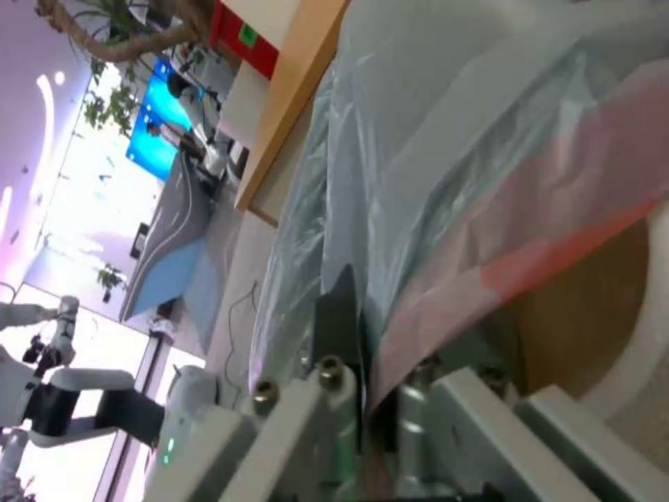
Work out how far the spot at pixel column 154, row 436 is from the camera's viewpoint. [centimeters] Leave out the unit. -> 175.1
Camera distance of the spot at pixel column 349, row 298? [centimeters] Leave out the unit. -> 11.7
